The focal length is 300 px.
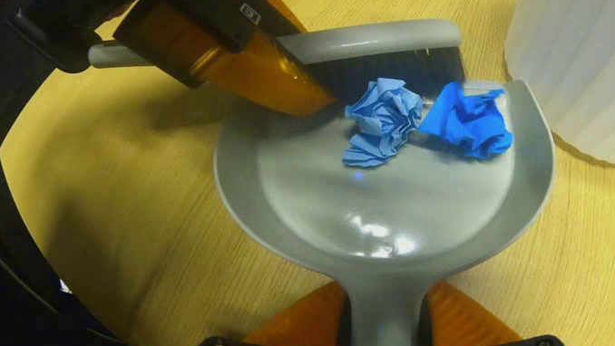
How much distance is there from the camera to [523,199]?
12.3cm

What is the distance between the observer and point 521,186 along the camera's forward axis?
5.14 inches

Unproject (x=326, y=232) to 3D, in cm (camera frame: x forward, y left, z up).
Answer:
(16.0, -0.9, -3.6)

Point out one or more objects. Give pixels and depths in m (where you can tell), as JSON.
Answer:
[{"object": "grey dustpan", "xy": [383, 204], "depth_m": 0.160}, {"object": "wooden desktop", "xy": [111, 185]}, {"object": "broom", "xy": [374, 44]}]

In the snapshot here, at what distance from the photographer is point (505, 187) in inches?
5.51

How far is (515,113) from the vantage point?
14.6cm

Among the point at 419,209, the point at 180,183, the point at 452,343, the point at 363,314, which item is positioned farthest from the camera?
the point at 180,183

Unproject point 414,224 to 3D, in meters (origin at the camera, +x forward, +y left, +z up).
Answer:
(0.150, -0.056, -0.031)

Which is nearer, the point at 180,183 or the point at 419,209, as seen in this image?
the point at 419,209

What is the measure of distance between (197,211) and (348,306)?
0.558ft

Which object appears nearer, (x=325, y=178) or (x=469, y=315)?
(x=469, y=315)

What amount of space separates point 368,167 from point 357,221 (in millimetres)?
37

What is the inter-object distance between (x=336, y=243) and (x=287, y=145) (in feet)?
0.24

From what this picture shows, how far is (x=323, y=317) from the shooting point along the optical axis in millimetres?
105

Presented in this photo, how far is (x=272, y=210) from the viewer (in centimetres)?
16.7

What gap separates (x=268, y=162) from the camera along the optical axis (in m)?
0.18

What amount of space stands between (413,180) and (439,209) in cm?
2.4

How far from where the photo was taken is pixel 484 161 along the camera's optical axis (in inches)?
5.92
